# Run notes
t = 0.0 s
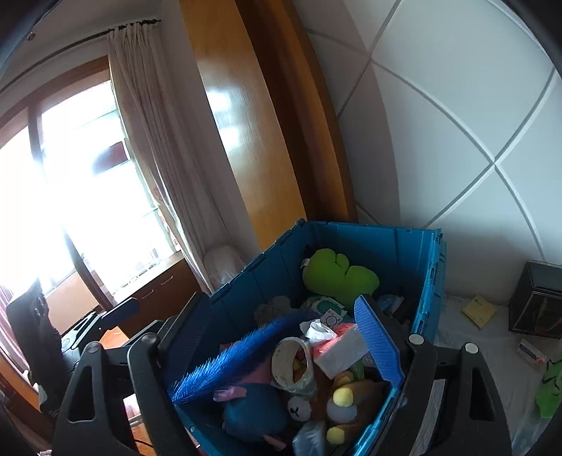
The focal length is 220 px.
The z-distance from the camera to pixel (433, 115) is 36.9 cm.
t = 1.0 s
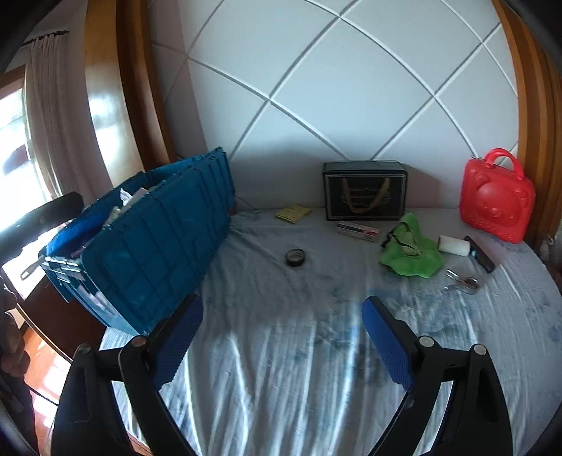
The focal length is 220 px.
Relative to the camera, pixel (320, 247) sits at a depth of 62.9 cm.
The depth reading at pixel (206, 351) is 39.4 cm.
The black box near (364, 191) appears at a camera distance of 63.8 cm.
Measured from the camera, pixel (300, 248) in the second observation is 64.0 cm away.
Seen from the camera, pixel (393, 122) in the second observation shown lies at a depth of 59.5 cm.
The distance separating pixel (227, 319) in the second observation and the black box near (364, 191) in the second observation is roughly 54.3 cm.
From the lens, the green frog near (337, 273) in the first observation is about 55.1 cm away.
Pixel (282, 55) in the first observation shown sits 43.1 cm from the camera.
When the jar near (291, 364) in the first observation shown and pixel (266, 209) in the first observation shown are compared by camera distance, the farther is pixel (266, 209) in the first observation shown.
